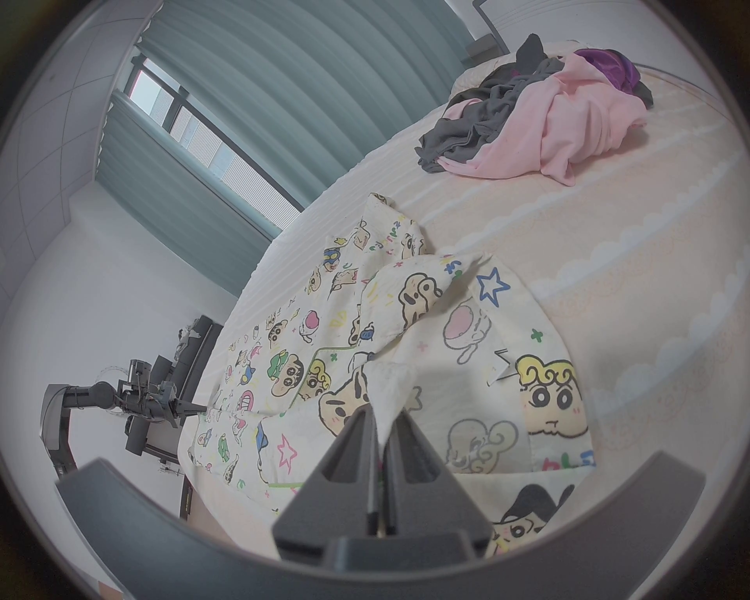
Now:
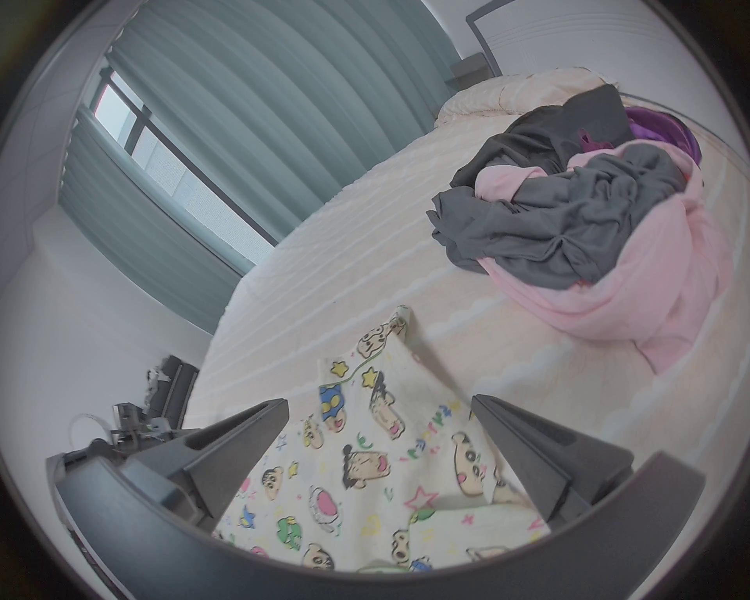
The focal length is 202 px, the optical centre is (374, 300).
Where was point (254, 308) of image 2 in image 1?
[283, 249]
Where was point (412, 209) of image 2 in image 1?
[411, 154]
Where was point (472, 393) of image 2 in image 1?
[420, 221]
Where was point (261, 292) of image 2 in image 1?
[290, 238]
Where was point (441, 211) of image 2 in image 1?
[423, 145]
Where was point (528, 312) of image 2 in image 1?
[464, 178]
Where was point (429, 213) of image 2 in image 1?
[416, 149]
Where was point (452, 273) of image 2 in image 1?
[424, 177]
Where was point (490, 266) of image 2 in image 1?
[443, 161]
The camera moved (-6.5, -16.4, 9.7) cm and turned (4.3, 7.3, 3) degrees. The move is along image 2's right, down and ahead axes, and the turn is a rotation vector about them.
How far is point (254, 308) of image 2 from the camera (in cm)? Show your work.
In image 1: (283, 249)
Lens distortion: too large to triangulate
Depth ~ 67.4 cm
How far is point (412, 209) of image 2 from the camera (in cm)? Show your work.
In image 1: (411, 154)
Lens distortion: too large to triangulate
Depth ~ 40.2 cm
